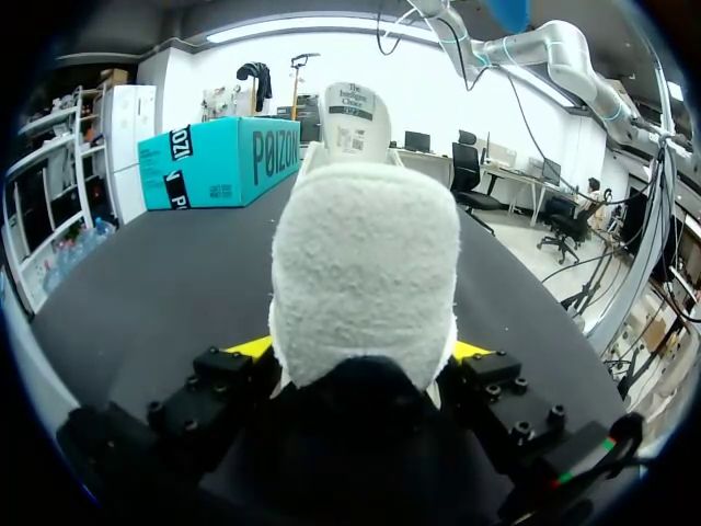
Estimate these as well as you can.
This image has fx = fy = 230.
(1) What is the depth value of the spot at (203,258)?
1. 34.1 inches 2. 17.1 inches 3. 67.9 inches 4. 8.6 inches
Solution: 4. 8.6 inches
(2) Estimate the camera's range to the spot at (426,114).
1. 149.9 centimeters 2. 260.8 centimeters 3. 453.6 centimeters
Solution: 2. 260.8 centimeters
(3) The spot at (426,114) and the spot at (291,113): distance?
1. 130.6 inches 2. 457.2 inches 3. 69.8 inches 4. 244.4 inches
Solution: 3. 69.8 inches
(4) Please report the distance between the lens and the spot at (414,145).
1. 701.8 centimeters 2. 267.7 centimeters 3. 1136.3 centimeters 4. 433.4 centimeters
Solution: 2. 267.7 centimeters
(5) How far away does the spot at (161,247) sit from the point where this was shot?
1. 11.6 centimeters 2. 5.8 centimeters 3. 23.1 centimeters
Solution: 3. 23.1 centimeters
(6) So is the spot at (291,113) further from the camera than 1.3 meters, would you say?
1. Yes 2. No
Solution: 1. Yes
